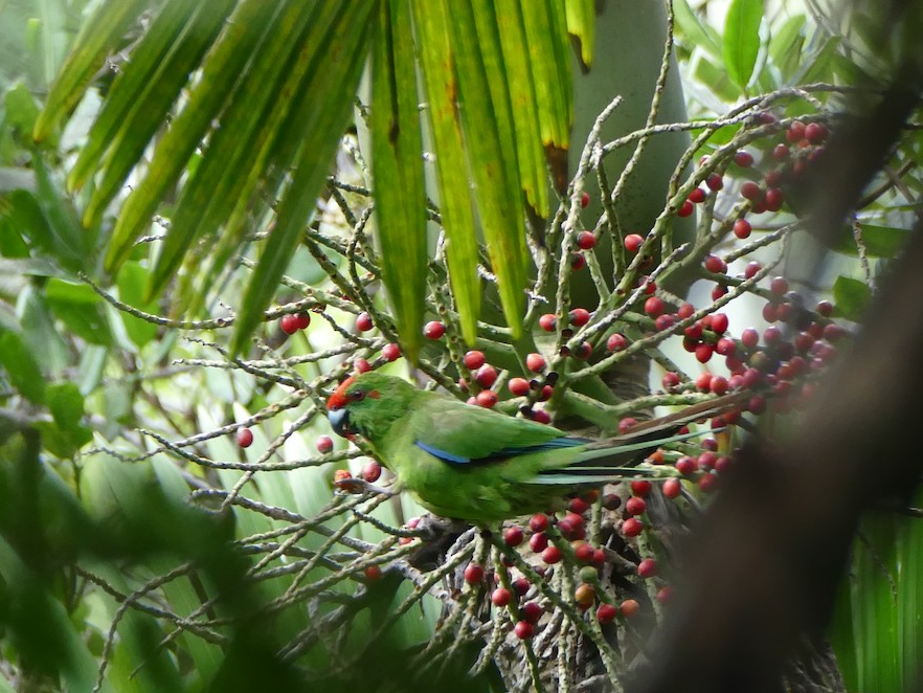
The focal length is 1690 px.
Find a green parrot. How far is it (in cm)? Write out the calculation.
Position in the image: (481, 447)
Endpoints: (331, 424), (635, 473)
Size in pixels = √((635 - 331)² + (473 - 424)²) = 308 px
True size ≈ 20.0 cm
Distance from the camera = focal length × true size / size in pixels = 1690 × 20.0 / 308 = 109.7 cm
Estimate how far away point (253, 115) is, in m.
0.878
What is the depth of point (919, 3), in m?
0.569
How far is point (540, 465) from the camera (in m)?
1.078
